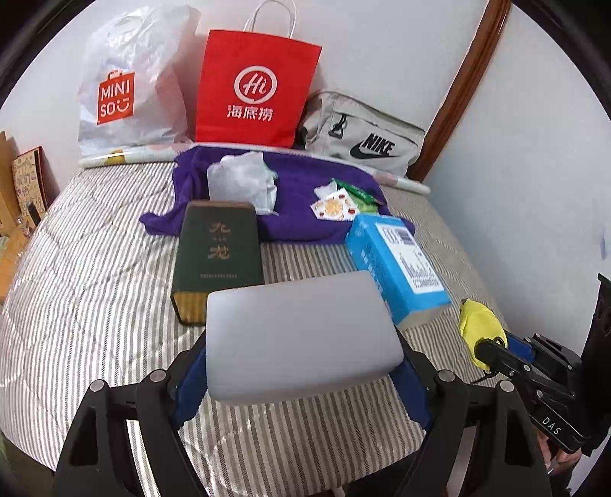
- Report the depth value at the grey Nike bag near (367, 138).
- 0.48 m
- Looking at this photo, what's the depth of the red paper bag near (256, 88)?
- 0.36 m
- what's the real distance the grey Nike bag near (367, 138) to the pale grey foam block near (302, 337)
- 0.53 m
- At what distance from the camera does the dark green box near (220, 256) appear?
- 0.19 m
